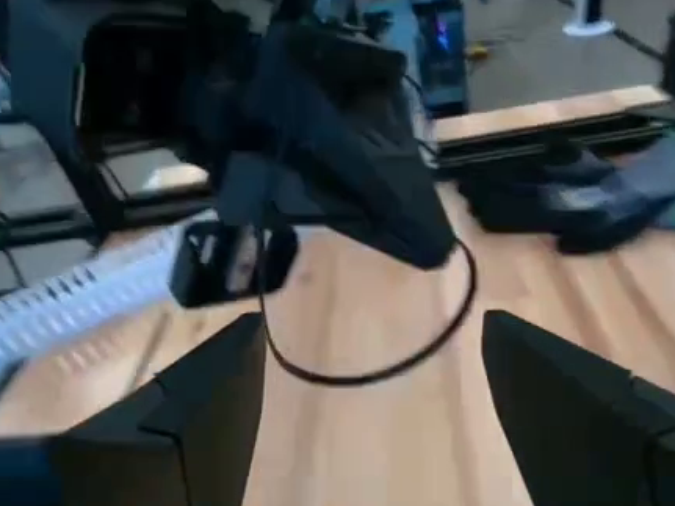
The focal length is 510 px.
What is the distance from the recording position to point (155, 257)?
1.833 ft

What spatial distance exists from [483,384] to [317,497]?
14.5 cm

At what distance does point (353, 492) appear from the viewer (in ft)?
1.08

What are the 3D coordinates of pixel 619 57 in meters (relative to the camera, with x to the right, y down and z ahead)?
(1.518, -1.054, 2.725)

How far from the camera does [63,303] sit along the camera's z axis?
521 mm

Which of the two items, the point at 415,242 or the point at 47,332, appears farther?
the point at 47,332

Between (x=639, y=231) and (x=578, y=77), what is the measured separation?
251.2cm

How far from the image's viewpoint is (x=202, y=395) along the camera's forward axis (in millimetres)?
68

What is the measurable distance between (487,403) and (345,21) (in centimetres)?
28.9

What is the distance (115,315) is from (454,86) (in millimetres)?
2441

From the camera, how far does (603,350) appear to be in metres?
0.38

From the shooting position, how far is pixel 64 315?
1.722ft

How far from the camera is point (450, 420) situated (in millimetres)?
359

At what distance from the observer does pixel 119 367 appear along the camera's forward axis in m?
0.48

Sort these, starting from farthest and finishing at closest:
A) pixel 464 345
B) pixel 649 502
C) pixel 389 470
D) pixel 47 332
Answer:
pixel 47 332
pixel 464 345
pixel 389 470
pixel 649 502

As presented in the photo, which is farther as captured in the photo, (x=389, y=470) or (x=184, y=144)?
(x=389, y=470)

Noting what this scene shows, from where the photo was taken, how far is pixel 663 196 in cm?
47.4

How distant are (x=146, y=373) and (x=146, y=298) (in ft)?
0.38

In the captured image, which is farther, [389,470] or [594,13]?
[594,13]

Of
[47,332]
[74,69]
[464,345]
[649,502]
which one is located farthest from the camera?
[47,332]

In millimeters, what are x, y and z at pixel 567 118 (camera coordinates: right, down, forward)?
(312, -182, 687)

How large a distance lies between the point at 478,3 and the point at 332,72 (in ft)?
15.61

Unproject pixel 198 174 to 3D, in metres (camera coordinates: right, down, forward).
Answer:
(-0.213, -0.120, 0.775)
